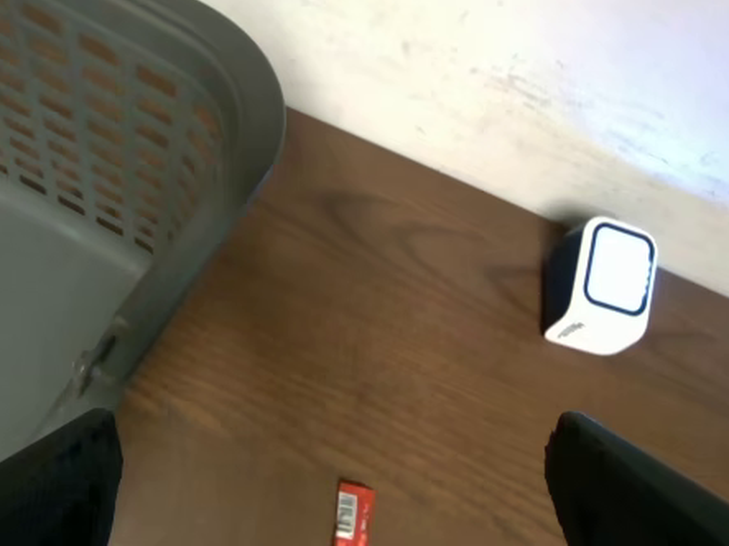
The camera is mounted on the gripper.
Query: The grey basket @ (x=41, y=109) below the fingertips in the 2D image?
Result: No.
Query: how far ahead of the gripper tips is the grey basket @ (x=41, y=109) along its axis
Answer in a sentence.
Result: Projected onto the approach axis, the distance from the fingertips to the grey basket comes to 0.308 metres.
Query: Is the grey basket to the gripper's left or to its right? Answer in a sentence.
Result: For alignment with the grey basket, the direction of travel is left.
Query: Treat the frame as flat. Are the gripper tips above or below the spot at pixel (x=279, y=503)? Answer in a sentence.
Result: The gripper tips appear above the spot at pixel (x=279, y=503) in the frame.
